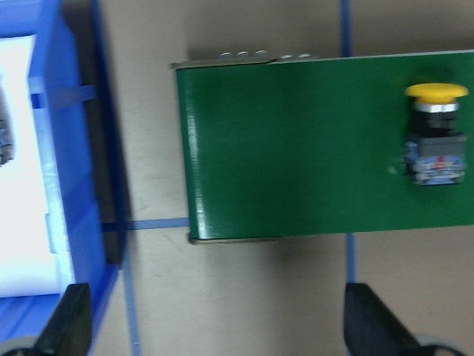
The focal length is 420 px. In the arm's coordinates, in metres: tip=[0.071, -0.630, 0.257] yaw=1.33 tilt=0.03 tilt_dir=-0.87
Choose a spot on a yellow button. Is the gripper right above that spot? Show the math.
Yellow button: at (426, 93)
Spot straight below the gripper: (209, 179)
Offset right in the picture ≈ 0.168 m
Offset up in the picture ≈ 0.068 m
Picture right, in the arm's axes = (cos(yaw), sin(yaw)) = (cos(1.33), sin(1.33)) = (0.238, 0.971)
Picture up, in the arm's axes = (-sin(yaw), cos(yaw)) = (-0.971, 0.238)
Move = offset right × picture right + offset up × picture up = 0.168 × (0.238, 0.971) + 0.068 × (-0.971, 0.238) = (-0.026, 0.179) m
Goal = tip + move = (0.071, -0.630) + (-0.026, 0.179) = (0.045, -0.451) m
Distance to move = √((-0.026)² + 0.179²) = 0.181 m
Lined up (within 0.02 m)? 0.181 ≥ 0.02, so no
